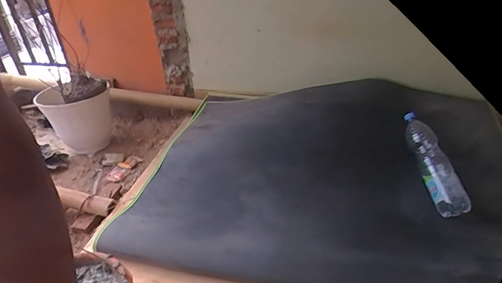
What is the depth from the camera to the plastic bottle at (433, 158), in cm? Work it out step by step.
Edges: (407, 113), (459, 215)
Real size parallel to the image plane ≈ 31.4 cm
Apparent size = √((459 - 407)² + (215 - 113)²) = 114 px
Focal length ≈ 340 px
Depth = focal length · real size / apparent size = 340 · 31.4 / 114 = 93.6 cm
